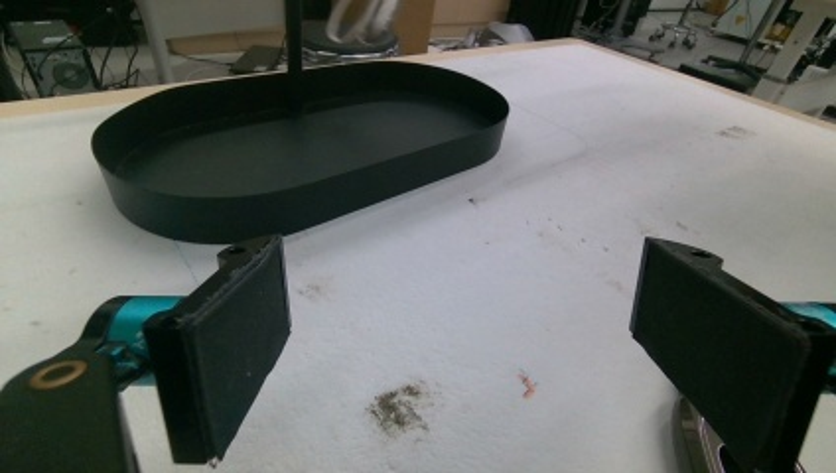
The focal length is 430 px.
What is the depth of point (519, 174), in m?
0.325
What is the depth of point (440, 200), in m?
0.285
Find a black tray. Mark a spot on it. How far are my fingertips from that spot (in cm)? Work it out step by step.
Where the fingertips would meet: at (454, 265), depth ≈ 11.4 cm
Black tray: at (235, 162), depth ≈ 28.9 cm
Ahead = object depth - fingertip depth = 28.9 - 11.4 = 17.5 cm
Right of the fingertips ≈ -13.3 cm
Down from the fingertips ≈ -5.8 cm
Total distance = √(ahead² + right² + down²) = √(17.5² + (-13.3)² + (-5.8)²) = 22.7 cm
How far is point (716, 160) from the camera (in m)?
0.390
